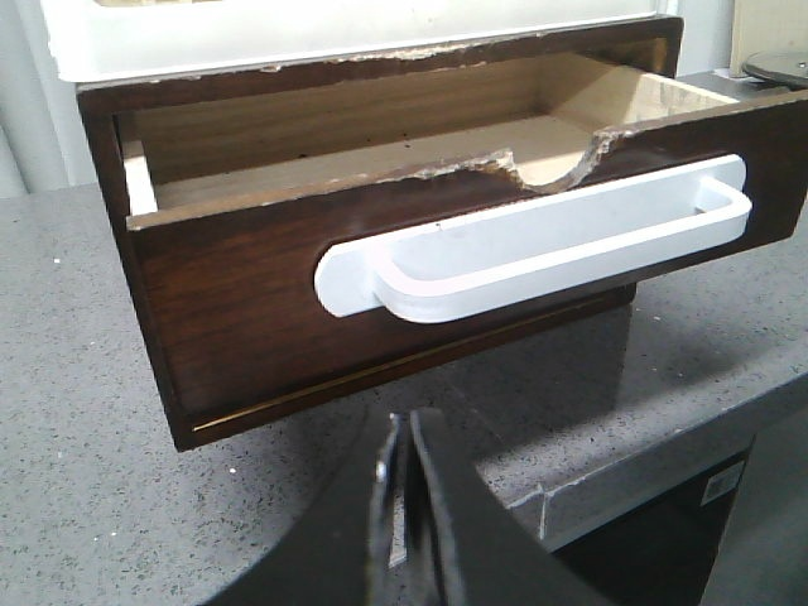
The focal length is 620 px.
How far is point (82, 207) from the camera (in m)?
0.704
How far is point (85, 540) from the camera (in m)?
0.325
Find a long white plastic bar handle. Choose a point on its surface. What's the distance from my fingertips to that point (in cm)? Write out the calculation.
Where the fingertips would meet: pixel (402, 454), depth ≈ 11.6 cm
Long white plastic bar handle: pixel (543, 246), depth ≈ 25.0 cm
Forward = object depth − fingertip depth = 25.0 − 11.6 = 13.4 cm
Right of the fingertips ≈ 5.6 cm
Down from the fingertips ≈ -4.5 cm
Straight-line distance = √(forward² + right² + down²) = √(13.4² + 5.6² + (-4.5)²) = 15.2 cm
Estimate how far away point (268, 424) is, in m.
0.393
